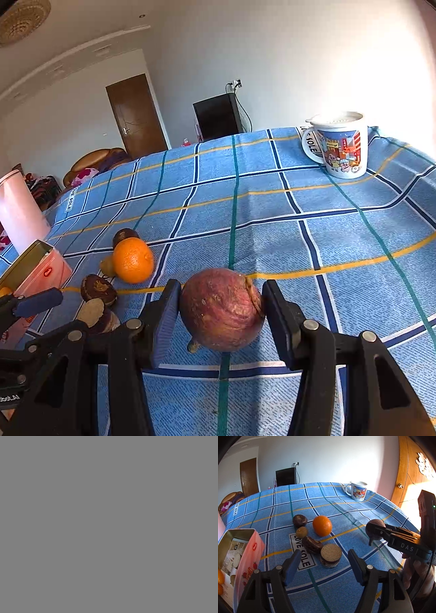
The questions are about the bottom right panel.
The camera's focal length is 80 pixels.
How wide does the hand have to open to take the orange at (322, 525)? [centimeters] approximately 4.0cm
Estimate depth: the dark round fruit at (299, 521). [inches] approximately 7.8in
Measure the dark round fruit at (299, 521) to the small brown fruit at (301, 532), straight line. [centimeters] approximately 4.1cm
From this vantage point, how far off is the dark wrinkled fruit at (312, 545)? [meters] approximately 0.135m
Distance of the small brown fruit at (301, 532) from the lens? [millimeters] approximately 171mm
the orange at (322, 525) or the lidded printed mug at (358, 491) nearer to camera the orange
